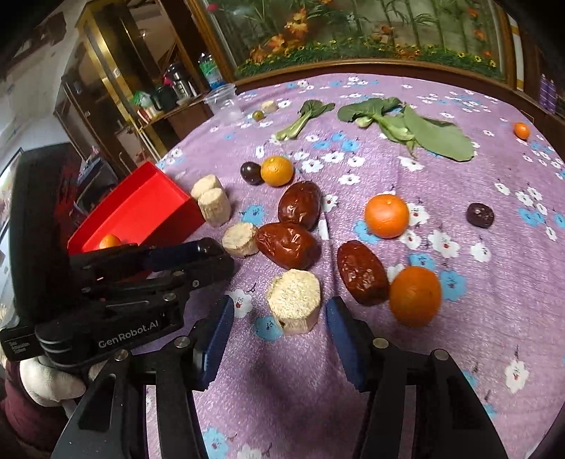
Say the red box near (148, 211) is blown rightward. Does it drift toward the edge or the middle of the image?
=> The middle.
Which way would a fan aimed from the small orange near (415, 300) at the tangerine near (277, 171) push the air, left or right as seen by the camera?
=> Left.
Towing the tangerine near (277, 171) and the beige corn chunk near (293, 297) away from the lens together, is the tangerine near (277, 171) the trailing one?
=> No.
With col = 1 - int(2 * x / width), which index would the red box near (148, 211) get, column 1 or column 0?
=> Column 1.
